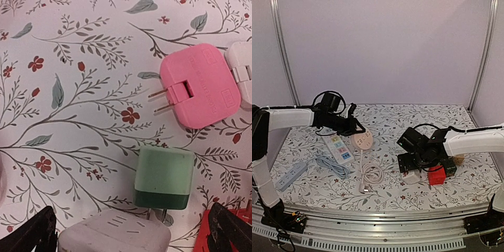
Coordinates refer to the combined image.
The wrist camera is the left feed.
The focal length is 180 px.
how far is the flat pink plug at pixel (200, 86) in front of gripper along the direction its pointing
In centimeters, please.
6.9 centimeters ahead.

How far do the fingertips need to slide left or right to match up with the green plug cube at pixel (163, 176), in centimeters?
2.2 centimeters to the right, more or less.

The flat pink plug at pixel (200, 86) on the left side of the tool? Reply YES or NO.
NO

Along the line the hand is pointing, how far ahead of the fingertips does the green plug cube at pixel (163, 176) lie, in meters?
About 0.031 meters.

